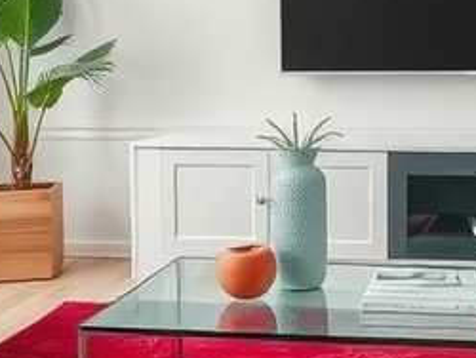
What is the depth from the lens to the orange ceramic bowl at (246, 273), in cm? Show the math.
Edge pixels: (216, 273), (276, 273)
True size across the line of sight ≈ 13.4 cm
Size in pixels = 276 − 216 = 60 px
Focal length ≈ 1140 px
Distance = focal length × true size / size in pixels = 1140 × 13.4 / 60 = 254.6 cm
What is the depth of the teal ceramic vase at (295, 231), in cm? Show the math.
Edge pixels: (299, 152), (298, 294)
True size across the line of sight ≈ 32.8 cm
Size in pixels = √((299 − 298)² + (294 − 152)²) = 142 px
Distance = focal length × true size / size in pixels = 1140 × 32.8 / 142 = 263.3 cm
